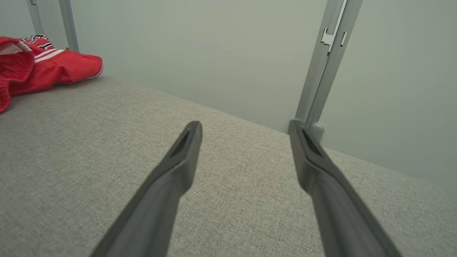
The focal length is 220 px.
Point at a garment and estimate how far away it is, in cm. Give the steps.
Position in the image: (4, 69)
Edge pixels: (2, 36), (25, 94)
Apparent size = sqrt((25 - 2)**2 + (94 - 36)**2) = 62 px
Actual size ~ 8.8 cm
Distance = focal length * actual size / apparent size = 220 * 8.8 / 62 = 31.2 cm
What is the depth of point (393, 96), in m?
0.52
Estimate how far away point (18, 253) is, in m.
0.15
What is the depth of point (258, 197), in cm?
21.8
